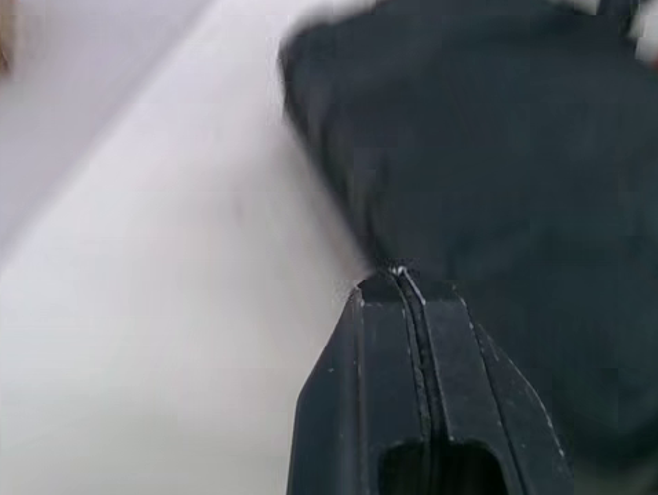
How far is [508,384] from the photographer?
0.064 m

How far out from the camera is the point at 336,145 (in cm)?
22.5

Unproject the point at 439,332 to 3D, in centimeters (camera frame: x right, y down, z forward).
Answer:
(1.4, 1.1, 7.0)

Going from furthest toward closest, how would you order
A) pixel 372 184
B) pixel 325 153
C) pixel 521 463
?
pixel 325 153 → pixel 372 184 → pixel 521 463

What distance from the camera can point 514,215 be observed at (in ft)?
0.544

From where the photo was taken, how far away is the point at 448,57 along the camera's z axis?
0.235 metres

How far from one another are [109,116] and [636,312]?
33.2cm

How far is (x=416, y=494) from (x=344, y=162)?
0.169m

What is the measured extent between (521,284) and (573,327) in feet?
0.061

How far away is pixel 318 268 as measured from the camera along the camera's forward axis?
0.243m

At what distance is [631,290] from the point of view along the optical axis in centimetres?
13.9

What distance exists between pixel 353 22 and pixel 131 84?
19.2cm

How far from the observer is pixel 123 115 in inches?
14.10

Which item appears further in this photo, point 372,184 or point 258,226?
point 258,226

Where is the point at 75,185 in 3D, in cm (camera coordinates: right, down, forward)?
(-14.4, -3.5, 31.6)

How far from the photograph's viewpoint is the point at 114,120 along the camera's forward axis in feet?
1.169

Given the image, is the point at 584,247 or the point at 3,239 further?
the point at 3,239

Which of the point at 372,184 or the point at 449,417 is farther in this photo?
the point at 372,184

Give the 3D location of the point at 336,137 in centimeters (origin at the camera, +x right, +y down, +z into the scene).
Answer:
(0.3, -4.5, 22.6)

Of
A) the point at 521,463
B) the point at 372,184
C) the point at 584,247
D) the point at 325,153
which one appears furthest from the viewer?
the point at 325,153

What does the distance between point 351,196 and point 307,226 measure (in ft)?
0.173

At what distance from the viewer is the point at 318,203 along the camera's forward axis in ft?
0.880
